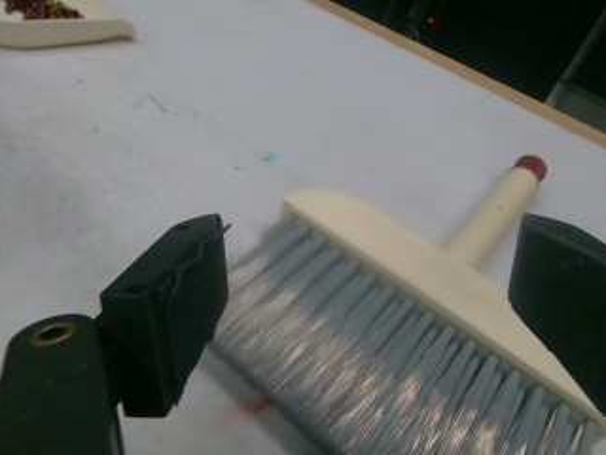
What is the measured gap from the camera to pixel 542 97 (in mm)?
1455

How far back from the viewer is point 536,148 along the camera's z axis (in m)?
0.33

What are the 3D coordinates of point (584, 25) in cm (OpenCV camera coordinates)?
(92.5, -66.4, 127.4)

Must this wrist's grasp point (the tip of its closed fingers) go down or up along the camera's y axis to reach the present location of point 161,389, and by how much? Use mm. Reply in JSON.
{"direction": "down", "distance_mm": 18}

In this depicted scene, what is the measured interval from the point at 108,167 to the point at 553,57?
64.13 inches

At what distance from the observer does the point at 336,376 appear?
0.15 metres

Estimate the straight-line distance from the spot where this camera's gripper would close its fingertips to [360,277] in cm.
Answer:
6.7

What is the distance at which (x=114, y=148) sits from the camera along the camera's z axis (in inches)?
9.32

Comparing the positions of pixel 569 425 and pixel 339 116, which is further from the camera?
pixel 339 116

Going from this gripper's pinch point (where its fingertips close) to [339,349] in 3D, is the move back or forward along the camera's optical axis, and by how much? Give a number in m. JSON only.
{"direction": "forward", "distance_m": 0.042}

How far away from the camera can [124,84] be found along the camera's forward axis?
11.34 inches

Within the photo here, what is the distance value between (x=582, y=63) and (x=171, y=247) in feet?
5.49

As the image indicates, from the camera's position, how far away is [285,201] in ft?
0.64

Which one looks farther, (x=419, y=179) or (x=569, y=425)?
(x=419, y=179)

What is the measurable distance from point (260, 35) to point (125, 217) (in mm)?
268

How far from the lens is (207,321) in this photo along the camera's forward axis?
0.09 meters

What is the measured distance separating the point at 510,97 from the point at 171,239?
47.4 centimetres

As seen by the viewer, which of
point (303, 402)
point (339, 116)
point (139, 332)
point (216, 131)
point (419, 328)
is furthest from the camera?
point (339, 116)

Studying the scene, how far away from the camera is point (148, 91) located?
287 mm

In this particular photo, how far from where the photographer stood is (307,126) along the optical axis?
0.950ft

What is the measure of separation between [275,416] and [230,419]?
0.050 feet

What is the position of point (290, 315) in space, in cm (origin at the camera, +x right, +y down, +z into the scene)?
(-0.4, 3.4, 16.1)

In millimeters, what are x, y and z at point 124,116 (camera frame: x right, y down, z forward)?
(-109, -68, 260)

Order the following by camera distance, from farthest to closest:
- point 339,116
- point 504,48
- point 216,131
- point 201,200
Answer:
point 504,48
point 339,116
point 216,131
point 201,200

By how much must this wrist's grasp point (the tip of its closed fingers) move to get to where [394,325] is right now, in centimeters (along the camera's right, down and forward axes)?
(1.9, 3.1, 5.1)

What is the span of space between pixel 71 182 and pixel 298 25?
31.3 centimetres
